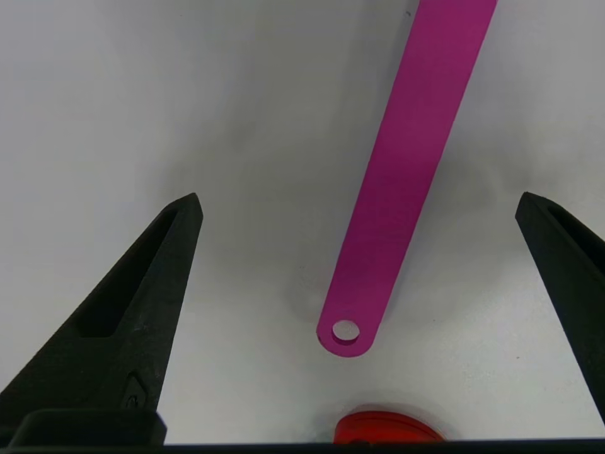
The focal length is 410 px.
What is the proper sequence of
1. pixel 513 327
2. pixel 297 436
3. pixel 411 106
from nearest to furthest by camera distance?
pixel 411 106
pixel 513 327
pixel 297 436

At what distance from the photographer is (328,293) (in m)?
0.140

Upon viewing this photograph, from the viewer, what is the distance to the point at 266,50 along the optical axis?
0.133 meters

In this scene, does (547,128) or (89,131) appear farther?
(89,131)

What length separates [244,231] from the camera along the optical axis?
0.150 metres

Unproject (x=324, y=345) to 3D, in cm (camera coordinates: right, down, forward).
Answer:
(0.8, 4.2, 14.5)

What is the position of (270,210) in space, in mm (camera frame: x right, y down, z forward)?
(-11, -6, 147)

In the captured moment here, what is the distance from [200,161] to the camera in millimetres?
147

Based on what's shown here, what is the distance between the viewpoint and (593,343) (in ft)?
0.271

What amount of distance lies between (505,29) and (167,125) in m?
0.115

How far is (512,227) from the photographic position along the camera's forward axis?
13.2 cm

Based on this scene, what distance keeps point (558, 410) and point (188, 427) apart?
149 mm

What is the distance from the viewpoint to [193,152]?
14.7 centimetres

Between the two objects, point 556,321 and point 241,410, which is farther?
point 241,410

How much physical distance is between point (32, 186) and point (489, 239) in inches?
6.72

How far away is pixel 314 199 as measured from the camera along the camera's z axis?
0.142m

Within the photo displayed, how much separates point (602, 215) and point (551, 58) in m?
0.053

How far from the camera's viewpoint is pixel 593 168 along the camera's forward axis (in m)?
0.123

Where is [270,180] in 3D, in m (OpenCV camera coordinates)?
(-0.011, -0.016, 0.144)

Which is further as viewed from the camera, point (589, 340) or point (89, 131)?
point (89, 131)

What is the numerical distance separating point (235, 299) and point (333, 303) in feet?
0.132

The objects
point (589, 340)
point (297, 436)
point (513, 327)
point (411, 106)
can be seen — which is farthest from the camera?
point (297, 436)

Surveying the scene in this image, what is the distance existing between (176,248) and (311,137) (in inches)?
2.35
